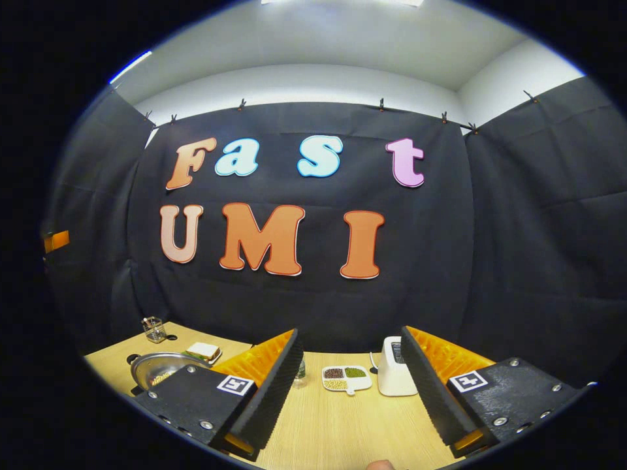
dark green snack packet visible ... No
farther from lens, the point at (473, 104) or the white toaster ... point at (473, 104)
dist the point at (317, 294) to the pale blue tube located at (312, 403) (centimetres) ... Not in view
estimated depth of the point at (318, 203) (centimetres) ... 85.7
